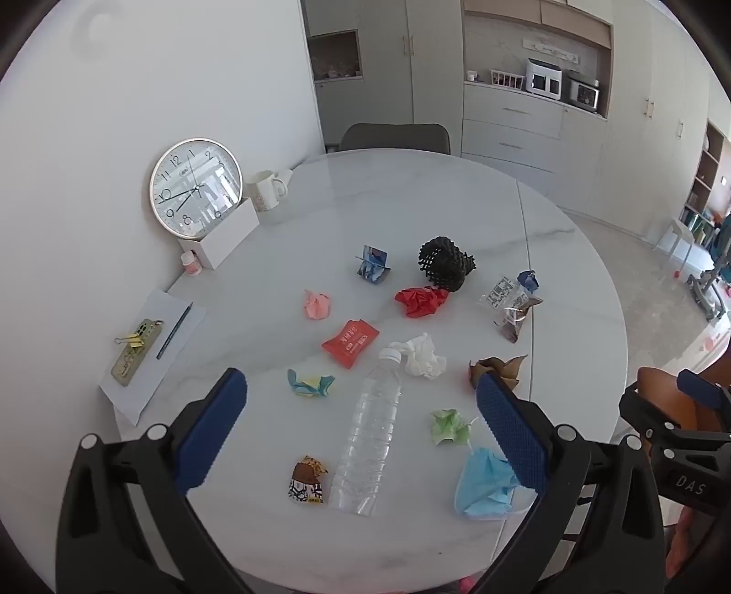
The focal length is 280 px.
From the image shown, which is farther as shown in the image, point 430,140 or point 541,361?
point 430,140

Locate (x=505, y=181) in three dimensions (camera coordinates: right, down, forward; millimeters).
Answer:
(477, -383, 781)

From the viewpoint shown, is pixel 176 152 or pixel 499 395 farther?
pixel 176 152

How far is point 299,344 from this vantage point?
0.452 metres

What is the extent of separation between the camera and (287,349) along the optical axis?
44.7 centimetres

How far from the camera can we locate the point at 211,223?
2.030ft

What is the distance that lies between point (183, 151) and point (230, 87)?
0.270 m

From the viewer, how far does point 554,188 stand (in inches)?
72.45

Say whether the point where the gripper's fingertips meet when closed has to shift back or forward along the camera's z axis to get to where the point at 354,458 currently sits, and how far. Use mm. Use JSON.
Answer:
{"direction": "forward", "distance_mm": 193}

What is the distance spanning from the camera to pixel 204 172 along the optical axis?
1.867 ft

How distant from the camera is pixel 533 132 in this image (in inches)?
62.53

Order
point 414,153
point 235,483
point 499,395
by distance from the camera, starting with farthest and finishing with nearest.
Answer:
point 414,153, point 235,483, point 499,395

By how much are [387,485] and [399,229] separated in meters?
0.524

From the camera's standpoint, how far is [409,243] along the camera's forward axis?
0.597 metres

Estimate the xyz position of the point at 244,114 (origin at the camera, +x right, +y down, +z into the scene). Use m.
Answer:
(-0.352, -0.555, 0.666)

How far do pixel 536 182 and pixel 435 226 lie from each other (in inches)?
78.23

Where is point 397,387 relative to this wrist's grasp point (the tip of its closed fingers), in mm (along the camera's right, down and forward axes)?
(52, 92, 253)

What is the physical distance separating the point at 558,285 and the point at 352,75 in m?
2.372

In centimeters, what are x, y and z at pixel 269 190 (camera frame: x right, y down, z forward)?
(-25.7, -30.5, 72.8)

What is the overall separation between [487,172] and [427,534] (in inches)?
38.74

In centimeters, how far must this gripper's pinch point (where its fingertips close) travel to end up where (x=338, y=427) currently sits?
26.7

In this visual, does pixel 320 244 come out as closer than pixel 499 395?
No

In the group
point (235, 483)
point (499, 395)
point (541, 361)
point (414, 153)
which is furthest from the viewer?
point (414, 153)

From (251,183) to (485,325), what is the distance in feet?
2.217

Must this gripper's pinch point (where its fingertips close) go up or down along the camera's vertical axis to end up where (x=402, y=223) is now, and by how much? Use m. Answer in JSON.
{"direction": "up", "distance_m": 0.212}

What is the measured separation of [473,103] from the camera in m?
1.636

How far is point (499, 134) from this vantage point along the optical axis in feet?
5.697
